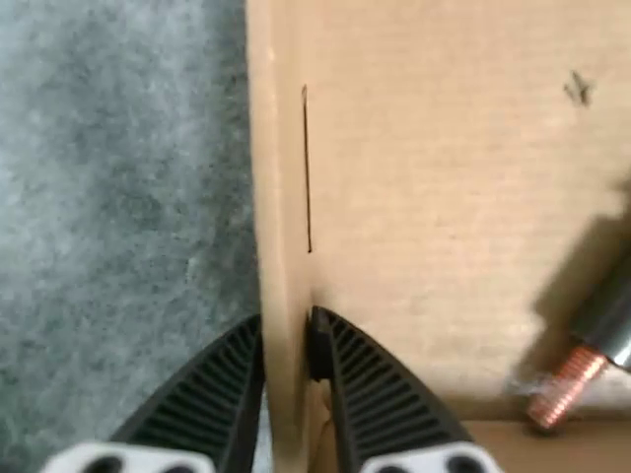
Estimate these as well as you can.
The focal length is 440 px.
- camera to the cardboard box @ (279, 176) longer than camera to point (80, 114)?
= no
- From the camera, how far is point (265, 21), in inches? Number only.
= 4.0
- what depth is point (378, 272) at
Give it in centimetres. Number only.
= 13.0
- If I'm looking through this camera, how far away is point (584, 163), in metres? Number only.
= 0.128
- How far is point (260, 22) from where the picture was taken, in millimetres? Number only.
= 101
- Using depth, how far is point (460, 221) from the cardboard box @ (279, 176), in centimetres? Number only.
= 5.9
